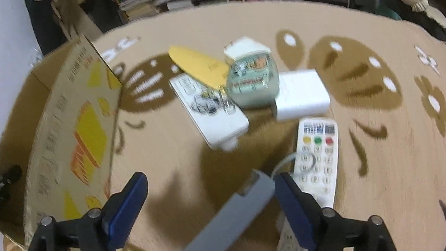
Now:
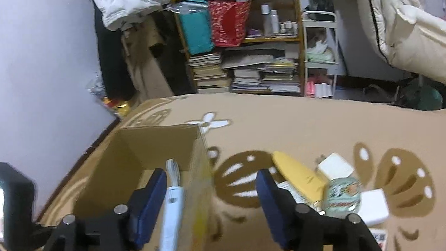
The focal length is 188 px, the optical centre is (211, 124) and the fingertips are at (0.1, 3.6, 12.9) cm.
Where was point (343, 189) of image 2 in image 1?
[249, 66]
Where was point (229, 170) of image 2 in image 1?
[132, 79]
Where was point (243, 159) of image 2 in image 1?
[146, 66]
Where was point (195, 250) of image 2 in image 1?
[83, 162]
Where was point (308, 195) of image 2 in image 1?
[209, 83]
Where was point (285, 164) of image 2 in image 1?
[182, 58]
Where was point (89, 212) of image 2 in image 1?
[15, 156]
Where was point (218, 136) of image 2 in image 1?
[126, 54]
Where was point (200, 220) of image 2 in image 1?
[92, 130]
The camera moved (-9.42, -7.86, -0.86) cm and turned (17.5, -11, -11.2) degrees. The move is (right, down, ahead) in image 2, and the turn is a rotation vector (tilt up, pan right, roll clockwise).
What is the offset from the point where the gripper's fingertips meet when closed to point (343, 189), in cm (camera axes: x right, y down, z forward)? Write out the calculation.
Match in image 1: (249, 66)
Lens distortion: too large to triangulate
Depth by eye ≈ 19.1 cm
Right of the camera ≈ 17.4 cm
Down from the camera ≈ 8.7 cm
From the fingertips = (right, down, depth) - fingertips = (17.4, 8.7, 19.1) - (0.1, 3.6, 12.9) = (17.3, 5.1, 6.2) cm
If I closed now, would that point be between the fingertips? no
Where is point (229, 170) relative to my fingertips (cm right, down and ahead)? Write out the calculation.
Match in image 1: (132, 79)
Lens distortion: too large to triangulate
Depth by eye ≈ 31.7 cm
Right of the camera = (x - centre x) · depth / focal length = (229 - 211) · 31.7 / 188 = 3.0 cm
Down from the camera = (y - centre y) · depth / focal length = (170 - 124) · 31.7 / 188 = 7.8 cm
From the fingertips = (right, down, depth) - fingertips = (3.0, 7.8, 31.7) - (0.1, 3.6, 12.9) = (2.9, 4.2, 18.8) cm
If I closed now, would that point be between the fingertips? no
